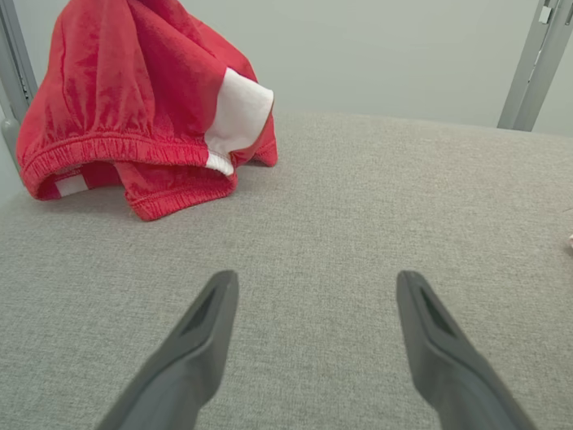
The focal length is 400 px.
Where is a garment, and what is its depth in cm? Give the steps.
Pixel: (146, 120)
Opposite edges: (43, 79), (272, 124)
Span in the image = sqrt((272 - 43)^2 + (124 - 79)^2) = 233 px
Actual span ≈ 15.3 cm
Depth = focal length * actual span / span in the image = 400 * 15.3 / 233 = 26.3 cm
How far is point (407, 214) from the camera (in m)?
0.307
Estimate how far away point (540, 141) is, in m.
0.457
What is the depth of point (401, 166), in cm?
37.0
